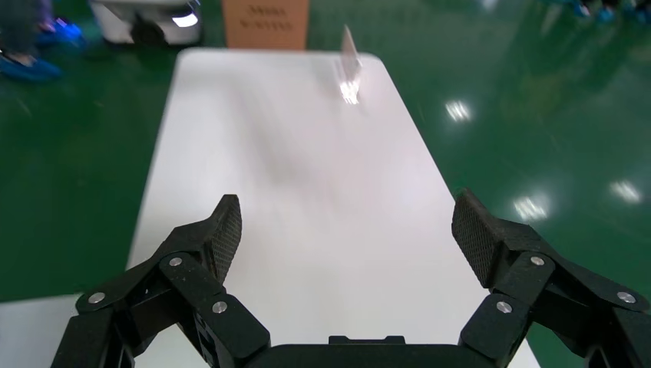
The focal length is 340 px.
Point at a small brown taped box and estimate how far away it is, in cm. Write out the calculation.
Location: (265, 23)
Endpoints: (225, 24), (307, 24)
Apparent span = 307 - 225 = 82 px
Real span ≈ 28.2 cm
Distance from the camera = focal length * real span / apparent span = 340 * 28.2 / 82 = 116.9 cm
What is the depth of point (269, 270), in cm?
54.4
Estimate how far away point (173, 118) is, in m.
0.704
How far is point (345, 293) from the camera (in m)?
0.525
